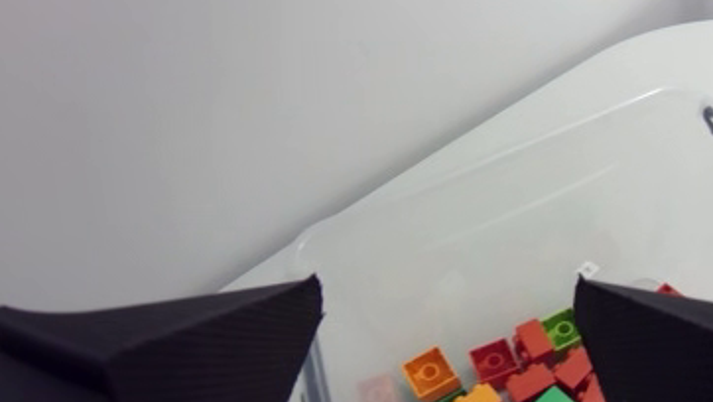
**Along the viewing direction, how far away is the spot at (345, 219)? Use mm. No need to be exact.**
Roughly 251mm from the viewpoint.

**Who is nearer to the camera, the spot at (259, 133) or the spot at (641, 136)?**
The spot at (641, 136) is the nearer one.

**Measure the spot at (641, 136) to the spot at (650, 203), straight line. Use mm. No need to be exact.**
Roughly 58mm in a straight line.

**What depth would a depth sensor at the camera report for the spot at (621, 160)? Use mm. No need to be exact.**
Estimated at 246mm.

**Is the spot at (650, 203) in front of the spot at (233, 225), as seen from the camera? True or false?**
true

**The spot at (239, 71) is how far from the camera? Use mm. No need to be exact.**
Looks like 433mm.

